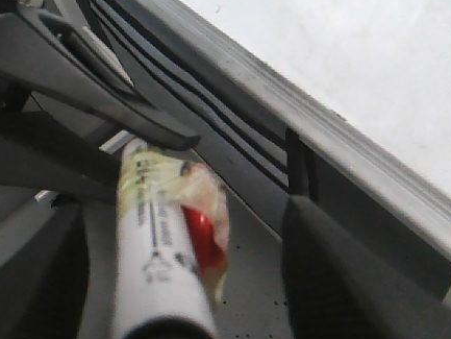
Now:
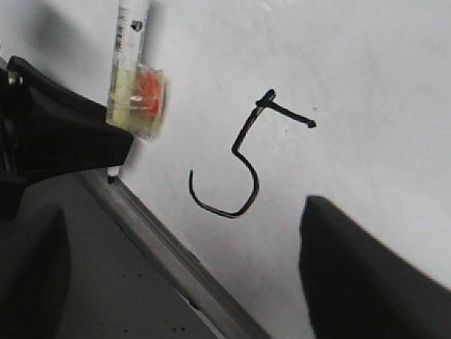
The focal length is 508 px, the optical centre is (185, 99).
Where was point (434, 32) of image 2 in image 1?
out of view
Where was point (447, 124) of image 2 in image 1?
out of view
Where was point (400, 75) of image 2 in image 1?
out of view
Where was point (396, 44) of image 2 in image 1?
out of view
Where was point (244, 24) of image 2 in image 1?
out of view
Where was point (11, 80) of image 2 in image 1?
moved
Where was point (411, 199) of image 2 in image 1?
out of view
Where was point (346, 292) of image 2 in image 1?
on the gripper
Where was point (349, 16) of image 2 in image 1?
out of view
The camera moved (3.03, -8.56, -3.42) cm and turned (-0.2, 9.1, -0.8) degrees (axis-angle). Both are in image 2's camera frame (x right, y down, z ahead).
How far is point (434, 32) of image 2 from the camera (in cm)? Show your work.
Same point in image 1: out of view, so can't triangulate
Depth ≈ 21.5 cm
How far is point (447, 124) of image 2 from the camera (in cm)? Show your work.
Same point in image 1: out of view, so can't triangulate
Depth ≈ 21.4 cm
